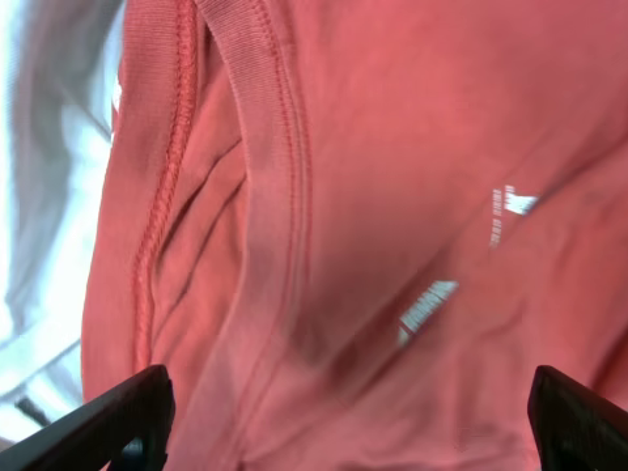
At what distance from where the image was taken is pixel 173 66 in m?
0.136

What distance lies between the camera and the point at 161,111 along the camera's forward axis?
140mm

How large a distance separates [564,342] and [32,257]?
199mm

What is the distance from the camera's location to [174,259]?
0.495 feet

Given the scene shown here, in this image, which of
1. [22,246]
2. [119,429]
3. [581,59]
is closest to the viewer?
[119,429]

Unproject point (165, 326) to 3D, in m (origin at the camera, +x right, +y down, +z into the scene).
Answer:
(-0.051, 0.032, 0.153)

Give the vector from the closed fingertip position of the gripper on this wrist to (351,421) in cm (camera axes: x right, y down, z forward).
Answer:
(0.6, 3.9, 6.9)

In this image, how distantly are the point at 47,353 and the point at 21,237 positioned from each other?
4.3 cm

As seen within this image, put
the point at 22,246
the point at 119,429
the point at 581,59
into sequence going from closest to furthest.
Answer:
the point at 119,429
the point at 581,59
the point at 22,246

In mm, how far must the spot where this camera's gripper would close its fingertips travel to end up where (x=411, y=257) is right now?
58

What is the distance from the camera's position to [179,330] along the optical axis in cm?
15.4

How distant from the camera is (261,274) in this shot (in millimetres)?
150

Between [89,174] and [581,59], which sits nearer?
[581,59]

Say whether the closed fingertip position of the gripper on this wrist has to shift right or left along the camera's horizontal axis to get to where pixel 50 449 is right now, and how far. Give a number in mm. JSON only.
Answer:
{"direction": "left", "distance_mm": 45}

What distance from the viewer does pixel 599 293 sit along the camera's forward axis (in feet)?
0.525

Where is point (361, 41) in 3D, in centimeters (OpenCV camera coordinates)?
(1.5, -5.9, 12.8)

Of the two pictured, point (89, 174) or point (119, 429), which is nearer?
point (119, 429)

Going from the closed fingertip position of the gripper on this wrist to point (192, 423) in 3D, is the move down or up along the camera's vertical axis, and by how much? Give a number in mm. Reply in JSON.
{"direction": "down", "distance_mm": 35}

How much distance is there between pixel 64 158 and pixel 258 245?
6.7cm

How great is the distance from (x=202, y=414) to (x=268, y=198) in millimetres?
84

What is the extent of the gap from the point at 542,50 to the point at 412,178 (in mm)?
56

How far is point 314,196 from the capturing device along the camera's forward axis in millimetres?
141

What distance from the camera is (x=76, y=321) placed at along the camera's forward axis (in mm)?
157

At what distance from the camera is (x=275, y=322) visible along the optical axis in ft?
0.506

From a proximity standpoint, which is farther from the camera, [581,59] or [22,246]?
[22,246]

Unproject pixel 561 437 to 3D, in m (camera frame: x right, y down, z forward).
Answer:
(0.048, 0.039, 0.077)

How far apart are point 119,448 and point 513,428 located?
0.154 m
